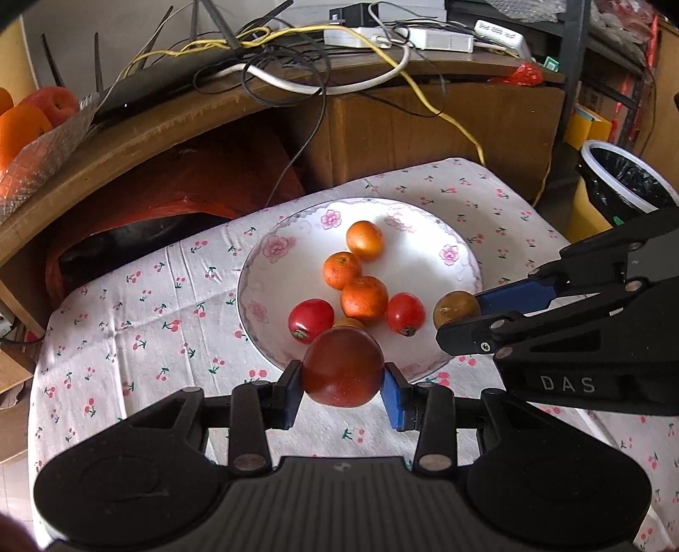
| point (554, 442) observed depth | 5.8 centimetres. |
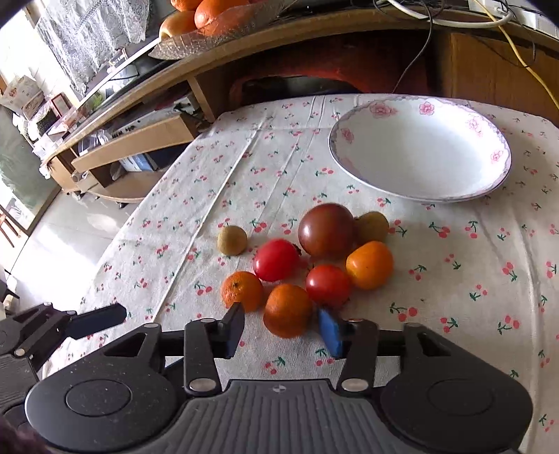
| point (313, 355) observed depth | 15.8 centimetres. |
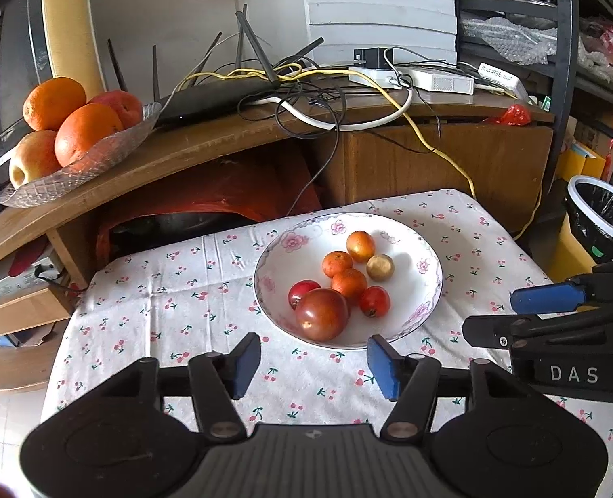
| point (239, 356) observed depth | 10.3 centimetres. |
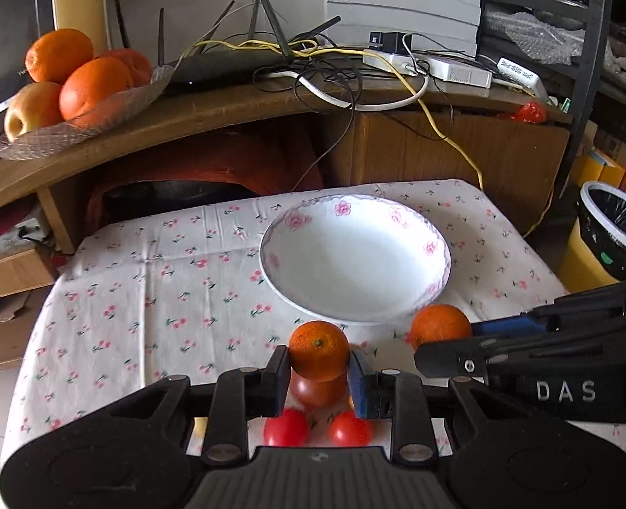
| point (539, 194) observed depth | 53.8 centimetres. |
